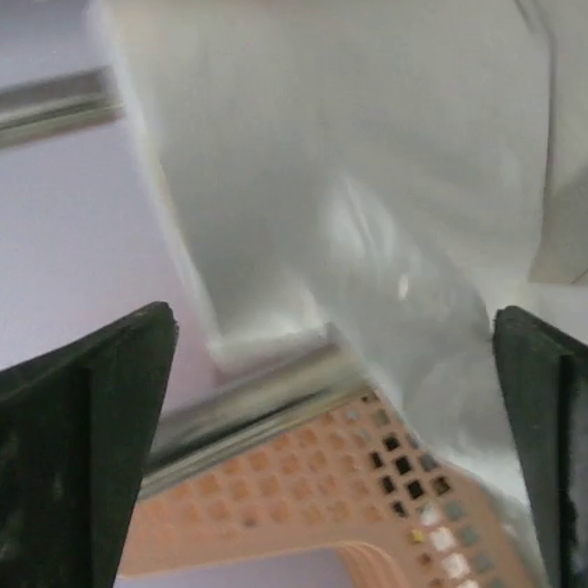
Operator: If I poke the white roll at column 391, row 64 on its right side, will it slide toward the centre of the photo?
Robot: Yes
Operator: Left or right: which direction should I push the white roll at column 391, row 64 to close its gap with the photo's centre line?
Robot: Left
